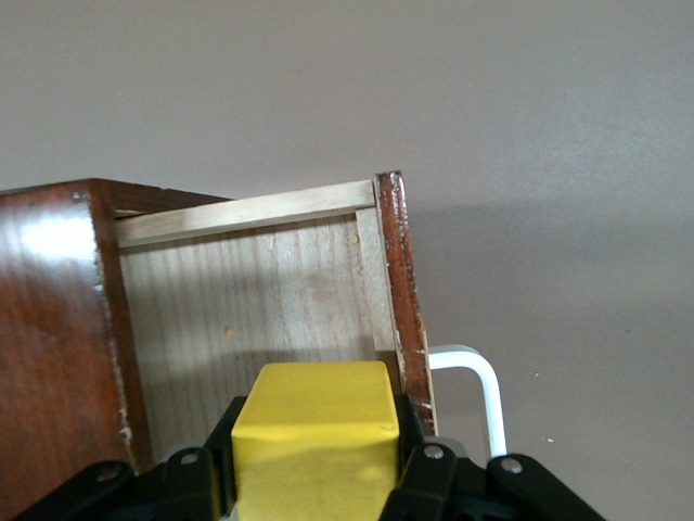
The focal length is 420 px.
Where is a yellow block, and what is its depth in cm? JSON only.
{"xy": [315, 433], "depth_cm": 12.2}
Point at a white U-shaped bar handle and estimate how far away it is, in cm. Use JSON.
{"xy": [445, 357], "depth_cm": 19.5}
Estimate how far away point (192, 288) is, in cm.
19.6
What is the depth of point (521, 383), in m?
0.333
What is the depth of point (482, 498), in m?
0.103
